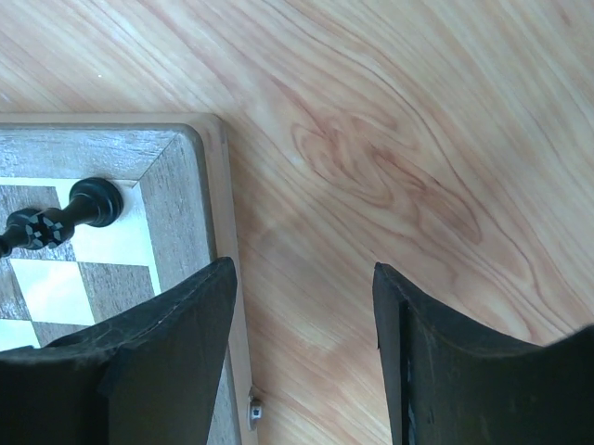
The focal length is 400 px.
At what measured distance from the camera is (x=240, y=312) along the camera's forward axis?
0.180m

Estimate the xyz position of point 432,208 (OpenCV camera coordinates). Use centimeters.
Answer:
(5.1, -0.5, 14.7)

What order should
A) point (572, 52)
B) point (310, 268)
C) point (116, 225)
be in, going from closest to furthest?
point (572, 52) < point (116, 225) < point (310, 268)

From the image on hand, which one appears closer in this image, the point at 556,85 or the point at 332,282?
the point at 556,85

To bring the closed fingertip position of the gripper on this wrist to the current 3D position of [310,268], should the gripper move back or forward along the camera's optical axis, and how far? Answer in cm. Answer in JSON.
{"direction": "forward", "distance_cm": 1.8}

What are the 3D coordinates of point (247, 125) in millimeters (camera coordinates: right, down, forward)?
(-18, -36, 148)

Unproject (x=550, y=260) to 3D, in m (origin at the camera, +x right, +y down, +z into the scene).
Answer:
(0.097, 0.014, 0.146)

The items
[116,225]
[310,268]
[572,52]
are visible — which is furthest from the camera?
[310,268]

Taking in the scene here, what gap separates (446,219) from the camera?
5.82 inches

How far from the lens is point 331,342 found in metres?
0.182

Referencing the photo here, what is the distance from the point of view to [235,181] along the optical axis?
158 millimetres

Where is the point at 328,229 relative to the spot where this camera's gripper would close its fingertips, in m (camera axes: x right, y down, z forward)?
(0.010, -0.014, 0.010)

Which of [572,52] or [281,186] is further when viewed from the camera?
[281,186]

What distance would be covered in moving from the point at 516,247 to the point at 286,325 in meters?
0.102

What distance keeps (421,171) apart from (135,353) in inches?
4.36

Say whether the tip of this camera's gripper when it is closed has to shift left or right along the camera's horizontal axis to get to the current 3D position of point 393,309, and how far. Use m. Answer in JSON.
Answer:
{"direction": "right", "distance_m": 0.023}

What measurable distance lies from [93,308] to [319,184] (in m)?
0.103

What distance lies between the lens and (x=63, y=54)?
151 mm

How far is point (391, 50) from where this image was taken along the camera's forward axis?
12.9cm

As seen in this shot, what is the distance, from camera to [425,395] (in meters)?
0.075

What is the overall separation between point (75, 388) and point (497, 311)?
0.508 feet

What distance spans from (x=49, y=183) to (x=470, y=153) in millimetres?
148

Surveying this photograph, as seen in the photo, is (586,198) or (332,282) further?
(332,282)

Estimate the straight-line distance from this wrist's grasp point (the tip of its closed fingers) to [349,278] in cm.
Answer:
2.7

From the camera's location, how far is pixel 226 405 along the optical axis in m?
0.175

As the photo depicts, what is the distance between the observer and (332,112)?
0.140 meters

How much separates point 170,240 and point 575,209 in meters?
0.146
